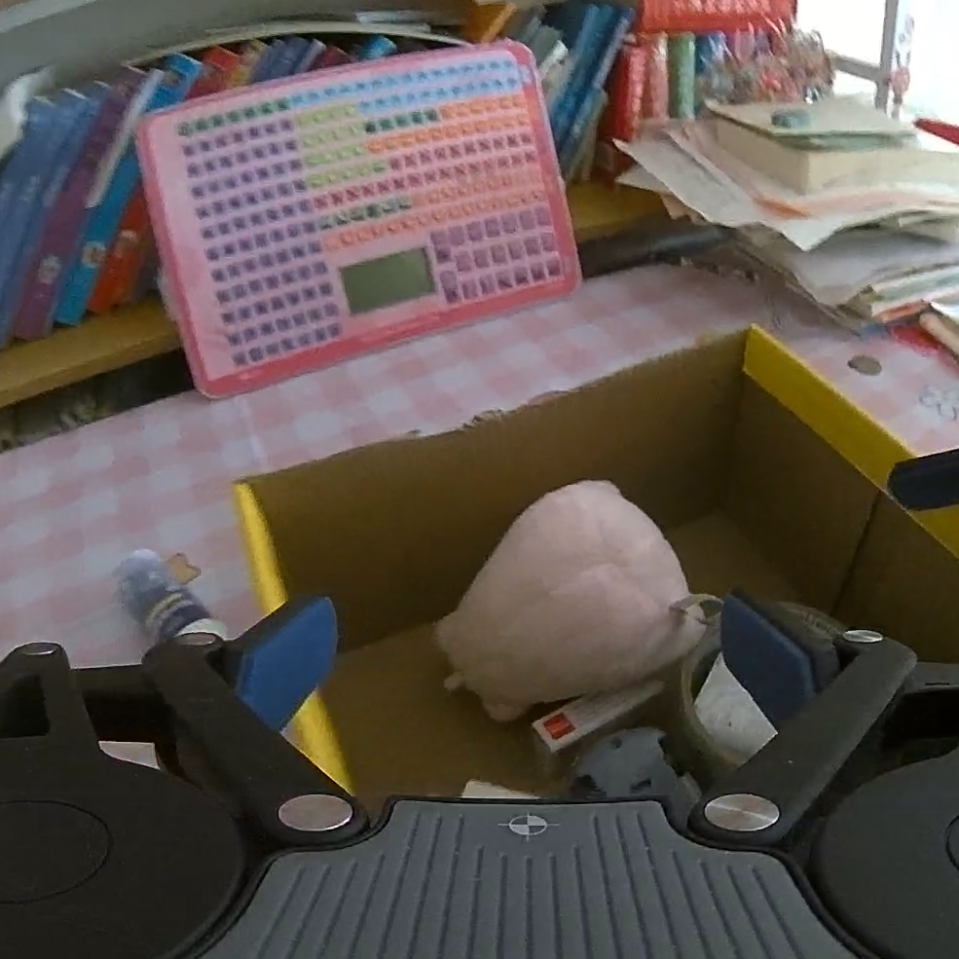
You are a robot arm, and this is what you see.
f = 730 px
Sorting detections by x ascending, would the small grey-blue toy @ (626,759) come after or before an object sitting exactly at the image centre?
A) after B) before
Answer: A) after
Looking from the camera, should the label 'the pink keyboard toy @ (358,229) is on the right of the pink plush toy @ (577,579)' be rejected?
A) yes B) no
Answer: A) yes
Does the right side of the frame lie nearer to the glue bottle @ (160,600) than the left side does?
A) no B) yes
Answer: A) no
When passing the pink plush toy @ (577,579) over to the pink keyboard toy @ (358,229), does the object travel rightward in the photo?
A) no B) yes
Answer: A) no
In a selfie-style mirrored version of this photo, is the cardboard box @ (822,391) on the left side?
A) yes B) no
Answer: A) yes
